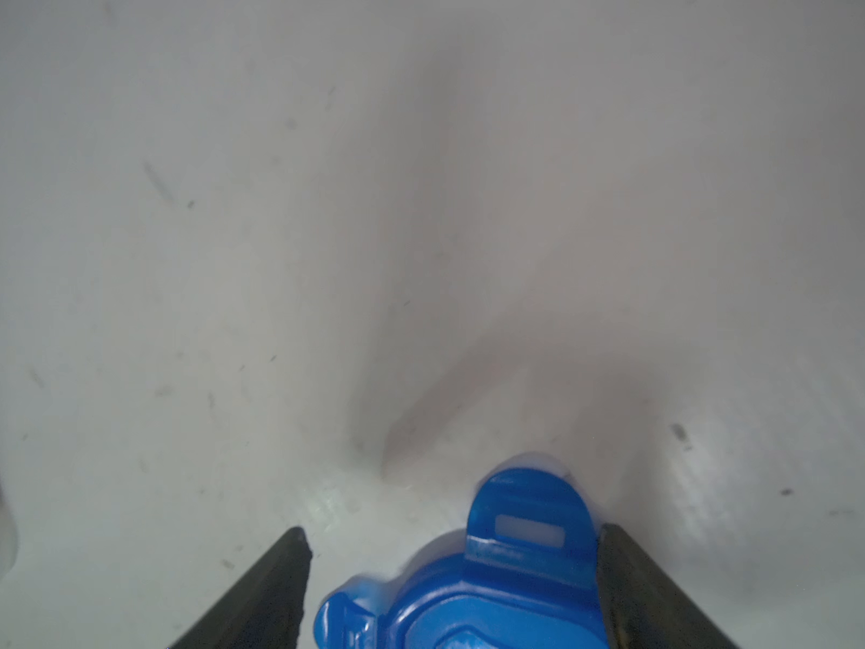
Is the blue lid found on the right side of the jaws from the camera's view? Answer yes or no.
yes
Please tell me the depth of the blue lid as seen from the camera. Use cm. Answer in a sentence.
The depth is 9.2 centimeters.
